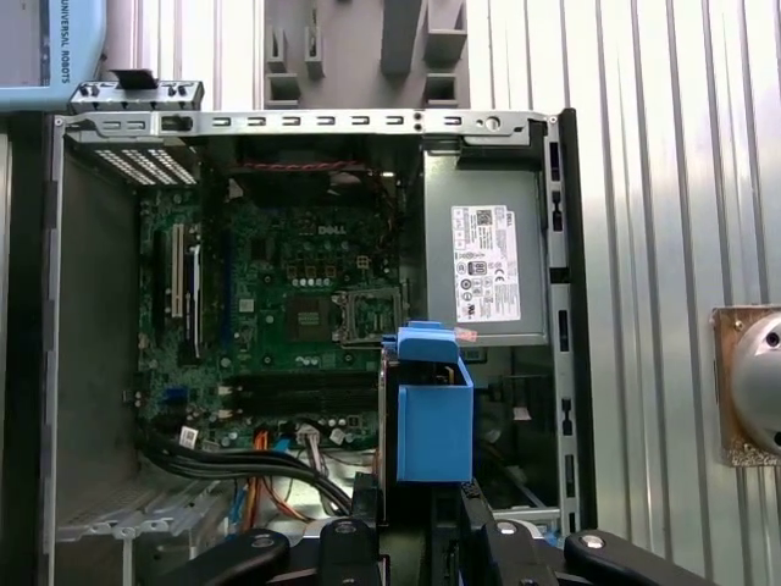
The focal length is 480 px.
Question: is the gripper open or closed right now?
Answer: it looks closed around a blue part.

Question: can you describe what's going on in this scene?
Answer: an opened desktop computer case is lying on a ridged metallic surface, with its circuit board, cables and other insides showing. a robot gripper reaches in from the bottom with a blue piece at its tips. part of a light blue device marked universal robots is in the top left corner.

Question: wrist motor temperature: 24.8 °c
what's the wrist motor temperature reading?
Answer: 24.8 °c

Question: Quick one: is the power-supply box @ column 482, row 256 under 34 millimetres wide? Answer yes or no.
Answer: No

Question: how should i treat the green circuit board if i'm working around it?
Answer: gently, and avoid static

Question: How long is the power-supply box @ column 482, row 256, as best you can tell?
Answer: 119 millimetres

